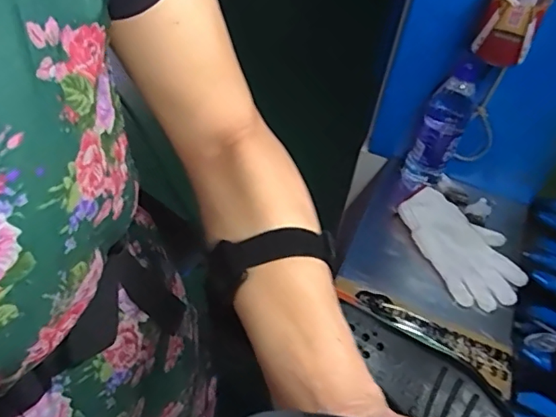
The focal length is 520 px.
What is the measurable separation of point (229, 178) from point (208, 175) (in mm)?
18

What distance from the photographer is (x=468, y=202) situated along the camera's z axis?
872 mm

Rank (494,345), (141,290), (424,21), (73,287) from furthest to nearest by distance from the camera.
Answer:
(424,21), (494,345), (141,290), (73,287)

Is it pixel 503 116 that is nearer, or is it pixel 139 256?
pixel 139 256

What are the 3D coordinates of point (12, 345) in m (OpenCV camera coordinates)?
(-0.123, 0.063, 0.239)

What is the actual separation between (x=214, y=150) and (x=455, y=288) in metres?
0.50

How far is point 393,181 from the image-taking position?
2.957 ft

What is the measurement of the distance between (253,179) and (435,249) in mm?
489

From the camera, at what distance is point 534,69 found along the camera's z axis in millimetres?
800

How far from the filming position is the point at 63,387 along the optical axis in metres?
0.34

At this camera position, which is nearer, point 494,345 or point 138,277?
point 138,277

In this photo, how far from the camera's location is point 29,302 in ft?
0.75

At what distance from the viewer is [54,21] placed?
7.83 inches

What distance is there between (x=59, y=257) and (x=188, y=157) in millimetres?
156

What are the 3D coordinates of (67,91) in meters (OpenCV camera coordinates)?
(-0.088, -0.049, 0.212)

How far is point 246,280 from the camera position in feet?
1.07

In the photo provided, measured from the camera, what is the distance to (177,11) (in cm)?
27.1

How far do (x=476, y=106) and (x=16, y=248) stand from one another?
0.71 metres

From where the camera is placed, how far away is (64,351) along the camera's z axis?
333 millimetres

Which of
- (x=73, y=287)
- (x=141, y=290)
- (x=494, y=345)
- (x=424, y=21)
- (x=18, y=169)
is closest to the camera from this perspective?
(x=18, y=169)

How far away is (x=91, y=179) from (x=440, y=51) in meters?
0.65

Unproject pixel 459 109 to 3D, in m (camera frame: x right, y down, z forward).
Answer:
(0.269, -0.148, 0.785)

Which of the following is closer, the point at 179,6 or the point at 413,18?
the point at 179,6
